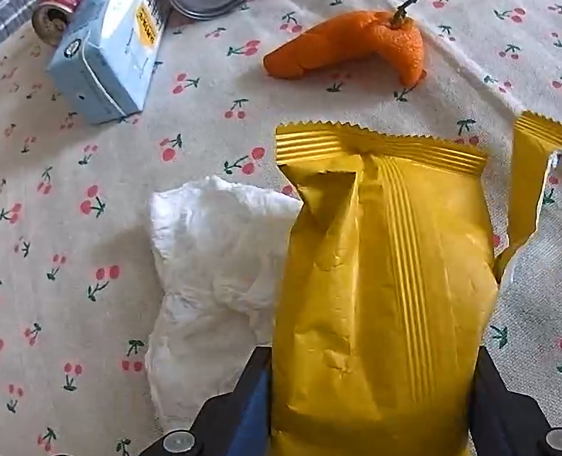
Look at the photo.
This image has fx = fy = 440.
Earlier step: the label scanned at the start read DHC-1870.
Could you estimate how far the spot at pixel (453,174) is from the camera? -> 12.1 cm
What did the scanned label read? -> DHC-1870
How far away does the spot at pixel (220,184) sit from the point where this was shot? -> 16.4 cm
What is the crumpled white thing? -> It is a crumpled tissue or paper napkin.
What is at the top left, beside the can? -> It is a small light blue carton.
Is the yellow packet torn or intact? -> Torn at one side
